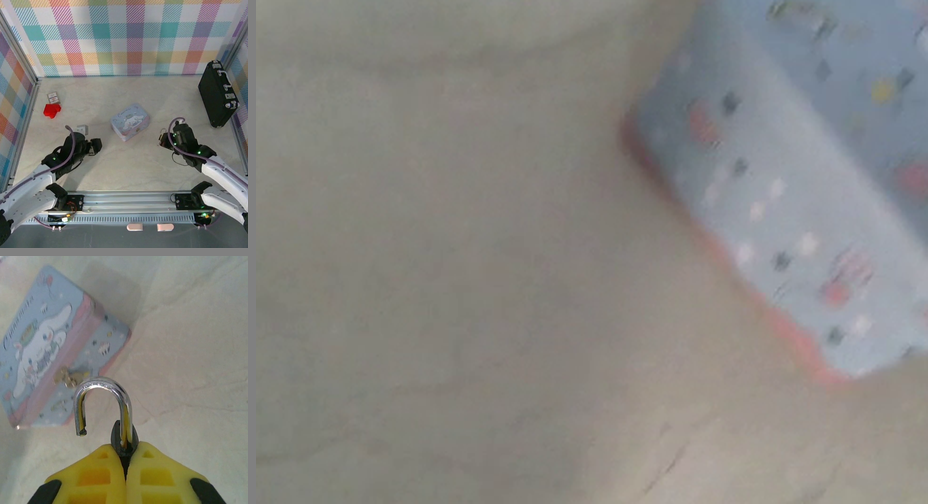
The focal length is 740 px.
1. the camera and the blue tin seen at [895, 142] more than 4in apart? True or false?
true
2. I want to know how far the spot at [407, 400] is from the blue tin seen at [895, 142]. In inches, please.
About 6.0in, straight-line.
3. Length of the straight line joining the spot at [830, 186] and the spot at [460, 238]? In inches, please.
My estimate is 4.3in.
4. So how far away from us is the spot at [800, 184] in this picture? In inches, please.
Around 8.4in.
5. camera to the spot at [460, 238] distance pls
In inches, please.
Estimated at 9.0in.
